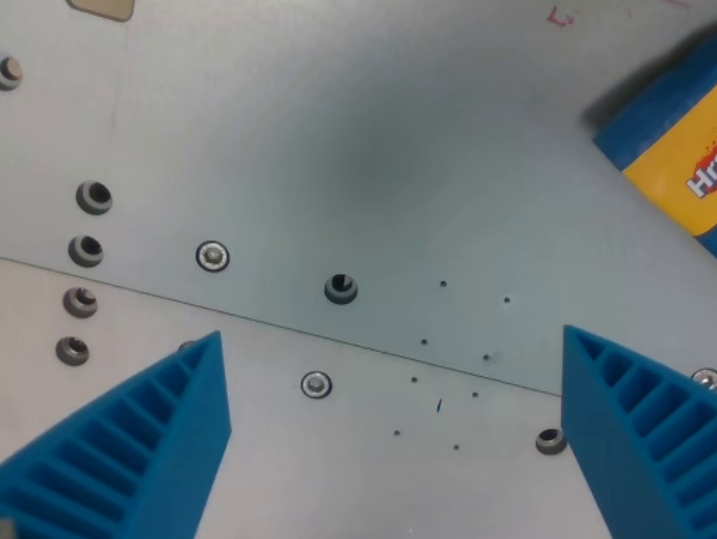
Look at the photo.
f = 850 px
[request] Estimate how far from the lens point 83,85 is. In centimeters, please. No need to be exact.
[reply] 47 cm
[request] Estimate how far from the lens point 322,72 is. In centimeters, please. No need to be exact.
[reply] 46 cm
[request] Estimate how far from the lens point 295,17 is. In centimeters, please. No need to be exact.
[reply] 45 cm
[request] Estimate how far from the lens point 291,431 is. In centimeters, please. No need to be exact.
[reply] 56 cm
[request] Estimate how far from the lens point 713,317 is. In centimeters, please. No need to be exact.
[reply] 52 cm
